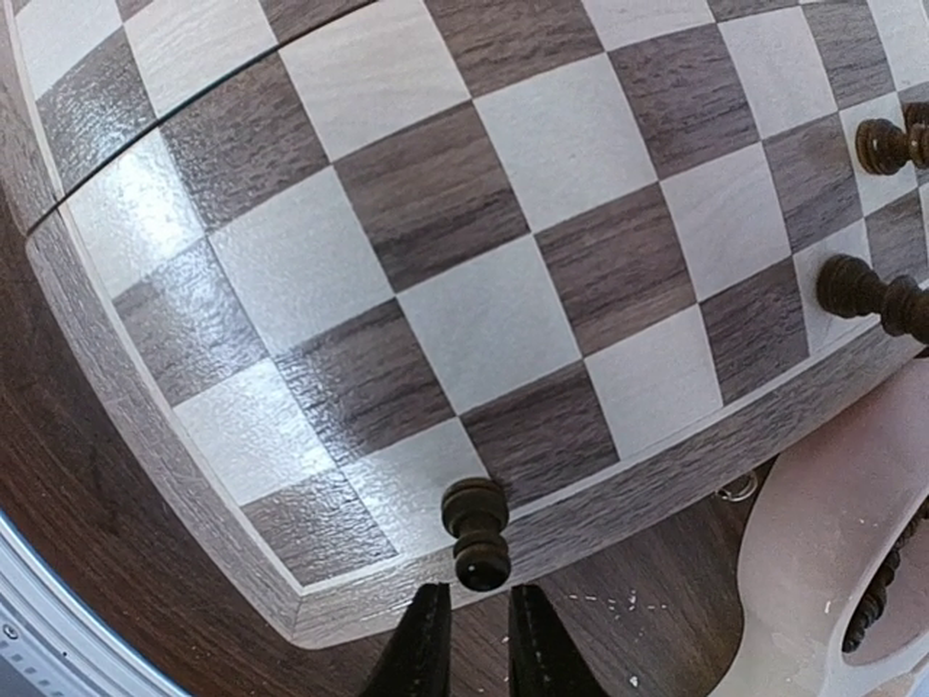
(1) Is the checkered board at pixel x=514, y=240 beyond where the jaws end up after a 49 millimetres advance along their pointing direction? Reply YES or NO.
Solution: NO.
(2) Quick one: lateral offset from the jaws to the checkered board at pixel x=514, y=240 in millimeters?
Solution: 7 to the right
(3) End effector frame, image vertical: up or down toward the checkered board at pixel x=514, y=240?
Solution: up
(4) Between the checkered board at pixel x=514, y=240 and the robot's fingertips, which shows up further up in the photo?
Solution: The checkered board at pixel x=514, y=240.
